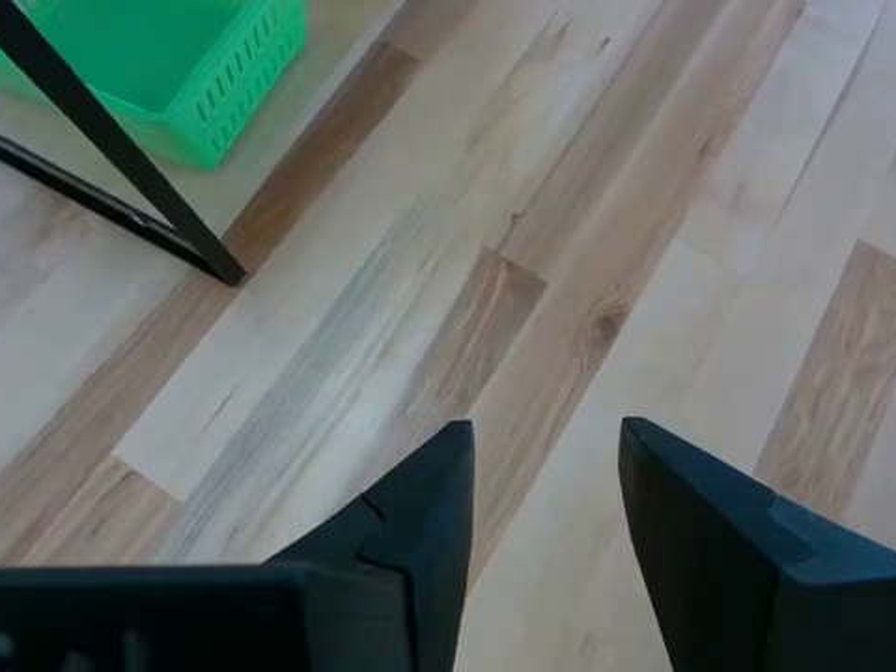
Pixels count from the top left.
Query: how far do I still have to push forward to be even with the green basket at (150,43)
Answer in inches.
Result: About 10.1 in.
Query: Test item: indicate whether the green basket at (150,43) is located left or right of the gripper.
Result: Left.
